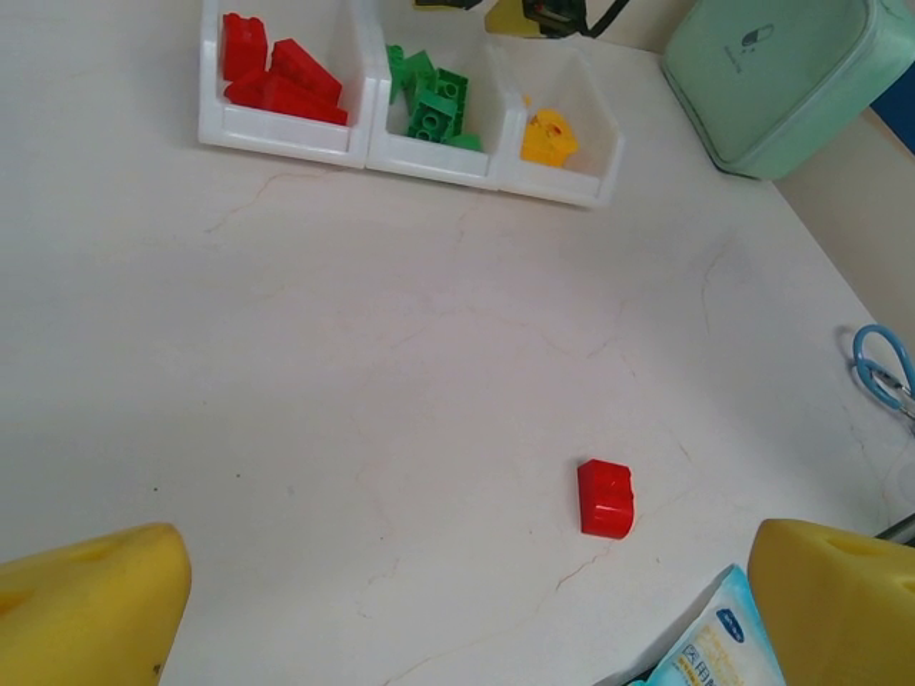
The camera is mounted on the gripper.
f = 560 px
how much further does the gripper need to advance to be level with the green lego at (433,115)
No need to be exact. Tell me briefly.
Around 43 cm to go.
how much further does the gripper need to advance to be level with the red lego at (605,485)
No need to be exact. Tell me briefly.
Around 23 cm to go.
lateral/vertical alignment correction for the green lego at (433,115)
No need to be exact. Tell me briefly.
Move the gripper 2 cm left and 4 cm up.
How far is the red lego at (605,485) displaced sideways from the gripper fingers? No need to be exact. Tell me briefly.
Estimate: 10 cm right.
